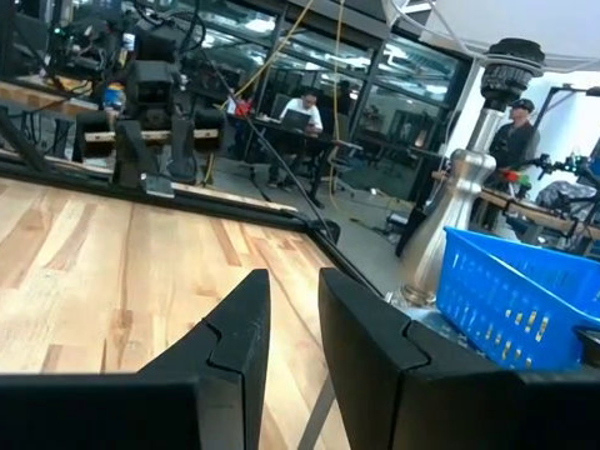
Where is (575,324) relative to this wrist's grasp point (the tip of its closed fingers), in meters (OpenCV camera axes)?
(0.129, 0.029, 0.093)

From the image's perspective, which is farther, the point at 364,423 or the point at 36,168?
the point at 36,168

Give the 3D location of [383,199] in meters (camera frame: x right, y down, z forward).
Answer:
(0.996, -0.314, 5.089)

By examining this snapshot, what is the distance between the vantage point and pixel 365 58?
187.84 inches

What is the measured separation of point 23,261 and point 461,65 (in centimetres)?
537.5

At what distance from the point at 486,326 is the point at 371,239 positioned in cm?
385.0

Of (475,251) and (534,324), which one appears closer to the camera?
(534,324)

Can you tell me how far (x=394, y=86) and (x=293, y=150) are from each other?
1435 mm

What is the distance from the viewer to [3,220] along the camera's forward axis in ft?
1.610

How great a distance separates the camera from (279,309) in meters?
0.512

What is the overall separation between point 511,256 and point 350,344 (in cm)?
27.9

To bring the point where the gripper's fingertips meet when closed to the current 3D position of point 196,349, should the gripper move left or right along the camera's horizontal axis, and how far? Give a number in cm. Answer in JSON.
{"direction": "left", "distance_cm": 1.7}

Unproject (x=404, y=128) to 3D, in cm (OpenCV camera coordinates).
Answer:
(123.4, -116.2, 501.1)

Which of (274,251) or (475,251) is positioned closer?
(475,251)

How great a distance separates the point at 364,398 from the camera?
0.247ft

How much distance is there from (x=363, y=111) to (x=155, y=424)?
5.121 m

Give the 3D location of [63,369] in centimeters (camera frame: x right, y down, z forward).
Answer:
(-18.7, 11.4, 30.5)

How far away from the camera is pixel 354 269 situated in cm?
69.6

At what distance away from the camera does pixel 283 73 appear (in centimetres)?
453.7

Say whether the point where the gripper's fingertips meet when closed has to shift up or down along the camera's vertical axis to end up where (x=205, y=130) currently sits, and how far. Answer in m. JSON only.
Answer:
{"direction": "up", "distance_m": 0.146}

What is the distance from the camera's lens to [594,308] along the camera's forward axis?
32.8 cm

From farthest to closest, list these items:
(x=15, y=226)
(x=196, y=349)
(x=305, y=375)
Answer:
1. (x=15, y=226)
2. (x=305, y=375)
3. (x=196, y=349)

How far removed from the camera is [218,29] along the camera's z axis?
425.1cm

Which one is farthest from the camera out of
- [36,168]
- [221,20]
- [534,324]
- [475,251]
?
[221,20]

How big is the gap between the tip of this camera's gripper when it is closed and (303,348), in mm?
357

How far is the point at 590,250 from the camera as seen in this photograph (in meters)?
3.413

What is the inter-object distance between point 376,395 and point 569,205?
3.787 metres
